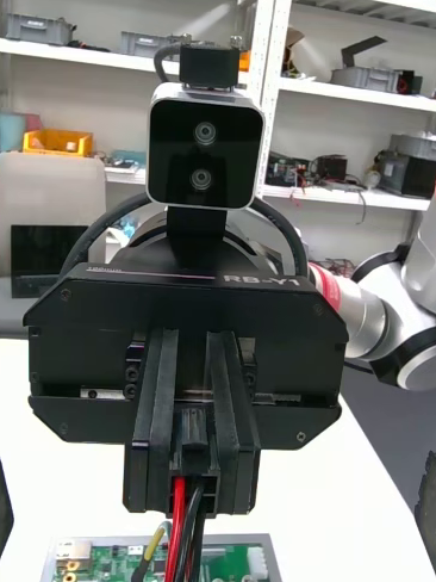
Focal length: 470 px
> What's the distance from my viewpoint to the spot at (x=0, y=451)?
roughly 0.69 meters
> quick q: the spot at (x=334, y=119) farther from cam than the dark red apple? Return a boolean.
This image doesn't seem to have a dark red apple in it.
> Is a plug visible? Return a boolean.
true
